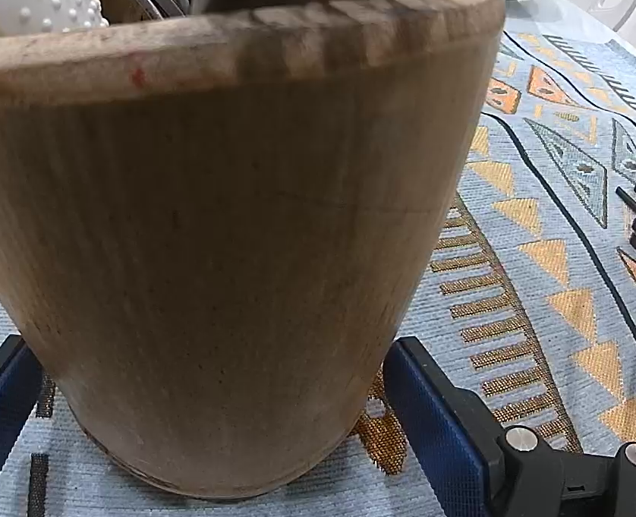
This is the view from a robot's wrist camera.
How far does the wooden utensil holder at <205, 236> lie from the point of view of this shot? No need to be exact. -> 43 millimetres
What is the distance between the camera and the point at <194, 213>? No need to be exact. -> 41 millimetres
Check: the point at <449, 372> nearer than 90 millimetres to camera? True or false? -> false
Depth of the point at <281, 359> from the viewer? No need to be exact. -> 66 millimetres
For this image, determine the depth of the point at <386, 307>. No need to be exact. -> 73 millimetres
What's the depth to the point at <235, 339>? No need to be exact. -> 59 millimetres
